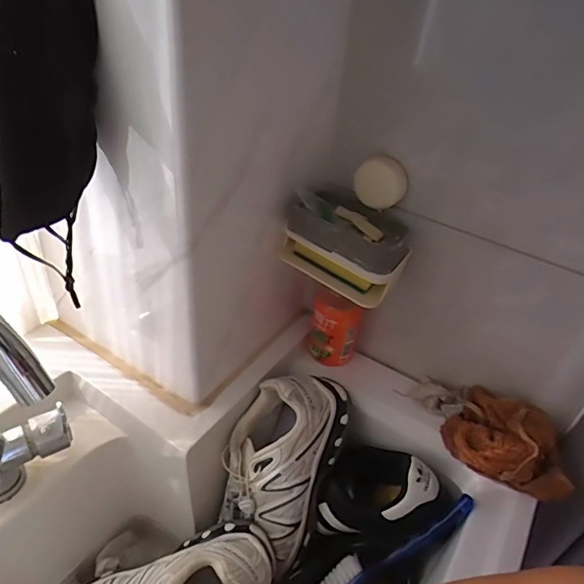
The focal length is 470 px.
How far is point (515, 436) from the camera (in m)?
0.488
